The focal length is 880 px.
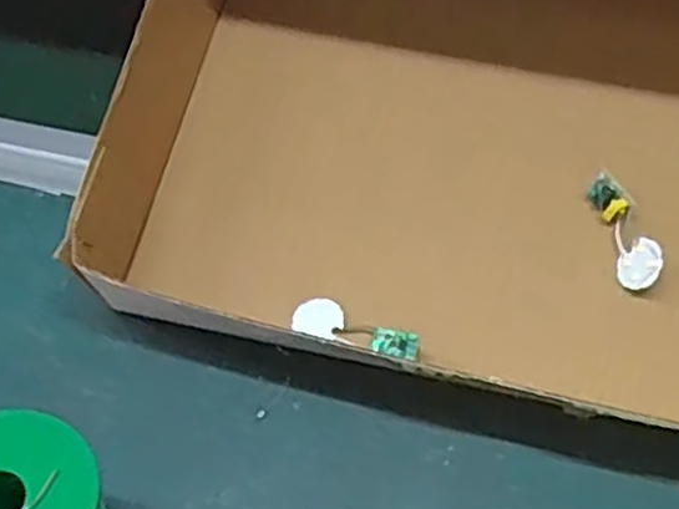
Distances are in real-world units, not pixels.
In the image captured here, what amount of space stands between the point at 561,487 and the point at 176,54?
28.5 cm

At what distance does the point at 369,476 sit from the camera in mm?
381

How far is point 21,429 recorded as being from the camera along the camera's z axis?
30.6 centimetres

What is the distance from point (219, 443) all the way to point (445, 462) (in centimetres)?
10.0

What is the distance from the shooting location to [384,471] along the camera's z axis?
1.253 ft

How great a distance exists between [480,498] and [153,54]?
0.262 m

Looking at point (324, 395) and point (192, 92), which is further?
point (192, 92)

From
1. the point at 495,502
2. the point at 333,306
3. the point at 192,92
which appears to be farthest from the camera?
the point at 192,92

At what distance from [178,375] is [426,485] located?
12.6 cm

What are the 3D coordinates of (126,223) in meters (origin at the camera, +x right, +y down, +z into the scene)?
(-0.104, -0.015, 0.427)

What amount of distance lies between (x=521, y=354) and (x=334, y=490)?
113mm

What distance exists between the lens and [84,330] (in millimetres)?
428

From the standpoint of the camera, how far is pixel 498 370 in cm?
41.8

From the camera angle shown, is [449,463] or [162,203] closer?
[449,463]

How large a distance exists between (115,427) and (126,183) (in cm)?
11.5

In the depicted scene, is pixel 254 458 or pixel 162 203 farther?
pixel 162 203

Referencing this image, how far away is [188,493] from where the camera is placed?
0.373 meters

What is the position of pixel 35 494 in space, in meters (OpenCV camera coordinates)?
(-0.102, 0.081, 0.295)

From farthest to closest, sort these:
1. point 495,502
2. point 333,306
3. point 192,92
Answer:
point 192,92
point 333,306
point 495,502

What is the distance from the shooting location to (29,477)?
0.299 meters

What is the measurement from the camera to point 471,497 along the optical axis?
37.3 cm

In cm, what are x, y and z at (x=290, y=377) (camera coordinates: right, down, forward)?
(-2.2, 5.7, 40.6)

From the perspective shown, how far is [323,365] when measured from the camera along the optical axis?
15.98 inches
